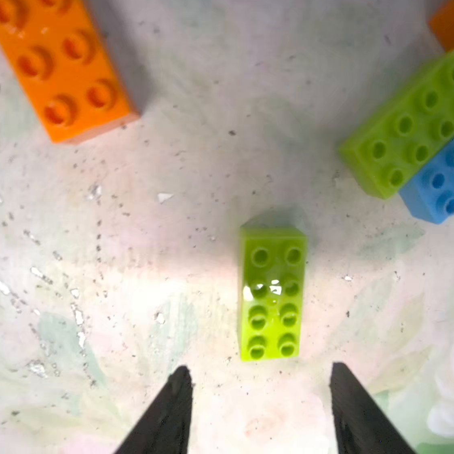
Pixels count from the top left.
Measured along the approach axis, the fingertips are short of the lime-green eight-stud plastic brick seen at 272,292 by 4.2 cm.
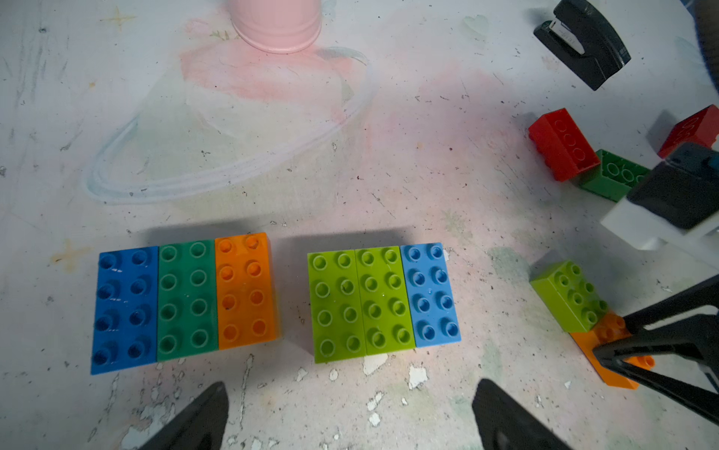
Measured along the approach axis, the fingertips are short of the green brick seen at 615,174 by 18.2 cm.
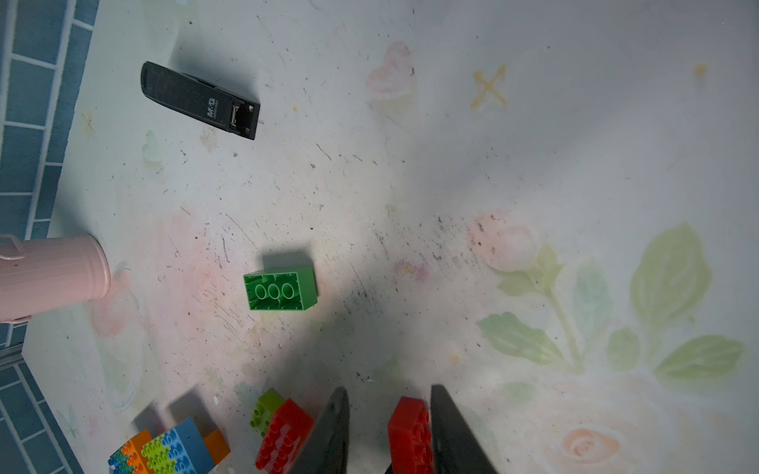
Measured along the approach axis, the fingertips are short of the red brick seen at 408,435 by 5.3 cm.
